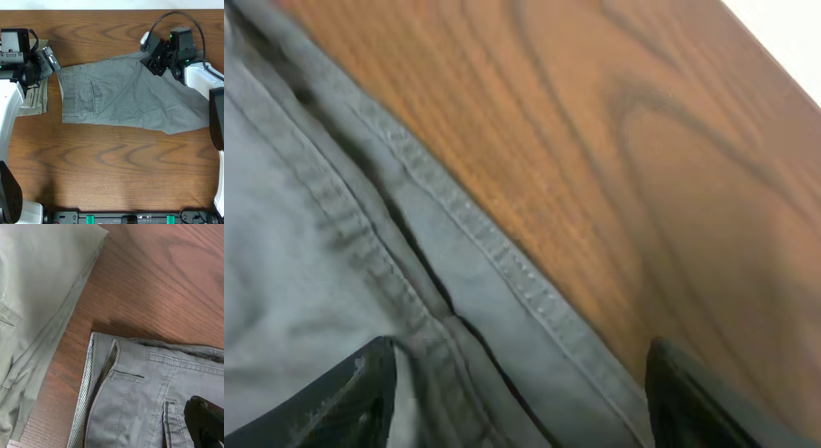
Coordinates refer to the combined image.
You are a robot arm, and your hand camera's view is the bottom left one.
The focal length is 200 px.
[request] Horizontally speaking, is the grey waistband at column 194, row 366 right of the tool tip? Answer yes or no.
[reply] yes
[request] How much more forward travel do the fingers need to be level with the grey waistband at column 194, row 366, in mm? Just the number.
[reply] 166
